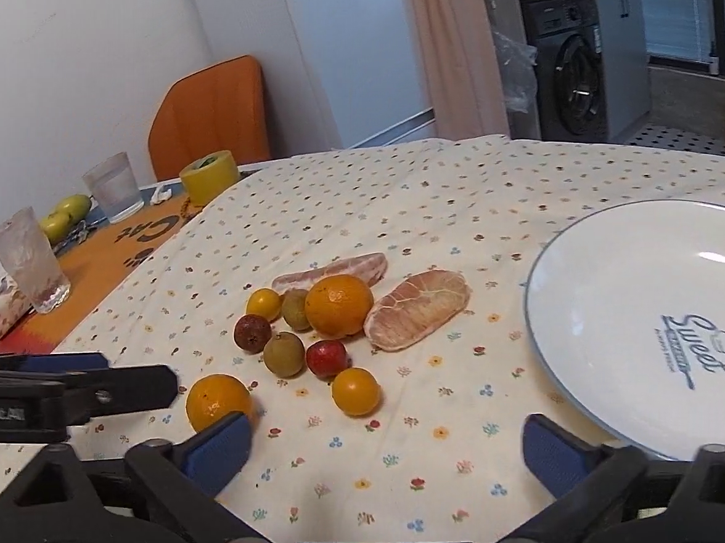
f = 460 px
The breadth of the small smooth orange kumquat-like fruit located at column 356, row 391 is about 1.1 inches.
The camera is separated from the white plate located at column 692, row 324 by 8.9 inches.
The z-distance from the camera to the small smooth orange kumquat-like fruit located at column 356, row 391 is 9.5 inches.
